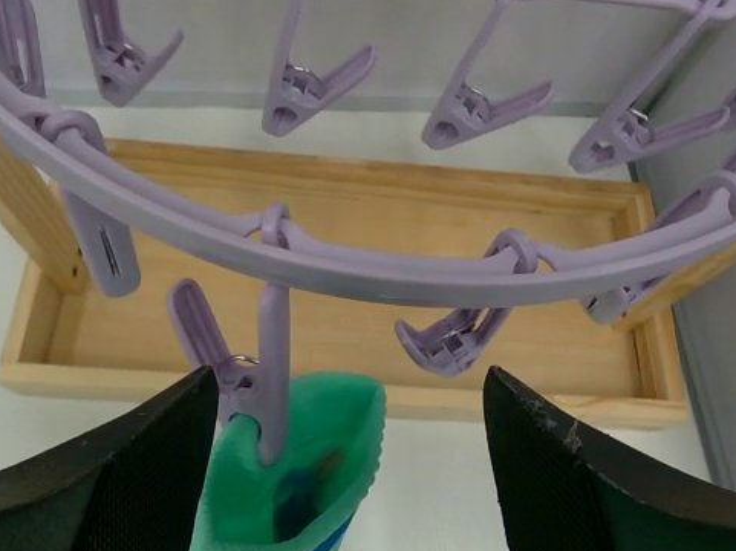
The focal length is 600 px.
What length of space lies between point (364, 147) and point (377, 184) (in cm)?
7.8

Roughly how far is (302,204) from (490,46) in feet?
0.860

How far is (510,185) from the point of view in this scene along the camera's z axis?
59.3 centimetres

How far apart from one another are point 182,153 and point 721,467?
583mm

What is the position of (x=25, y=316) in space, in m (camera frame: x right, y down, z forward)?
(-0.279, 0.033, 0.481)

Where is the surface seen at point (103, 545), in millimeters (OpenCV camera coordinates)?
(-36, 37, 79)

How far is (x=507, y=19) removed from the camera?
0.611m

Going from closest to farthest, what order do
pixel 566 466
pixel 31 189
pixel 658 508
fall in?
1. pixel 658 508
2. pixel 566 466
3. pixel 31 189

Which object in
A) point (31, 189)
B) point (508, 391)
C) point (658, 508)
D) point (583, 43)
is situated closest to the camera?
point (658, 508)

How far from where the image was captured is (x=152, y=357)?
1.720ft

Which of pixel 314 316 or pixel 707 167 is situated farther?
pixel 707 167

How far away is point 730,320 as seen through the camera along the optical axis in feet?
1.869

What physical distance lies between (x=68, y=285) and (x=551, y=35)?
0.536 metres

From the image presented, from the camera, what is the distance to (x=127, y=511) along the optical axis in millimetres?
88

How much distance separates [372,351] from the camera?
0.548 m

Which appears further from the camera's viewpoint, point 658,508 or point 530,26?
point 530,26

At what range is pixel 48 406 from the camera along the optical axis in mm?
501

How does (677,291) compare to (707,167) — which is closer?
(677,291)

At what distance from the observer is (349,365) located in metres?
0.540

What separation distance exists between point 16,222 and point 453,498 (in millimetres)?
404

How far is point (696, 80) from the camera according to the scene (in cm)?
63.4

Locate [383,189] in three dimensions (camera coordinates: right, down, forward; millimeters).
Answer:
(15, -86, 602)

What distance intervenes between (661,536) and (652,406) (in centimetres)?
49.7
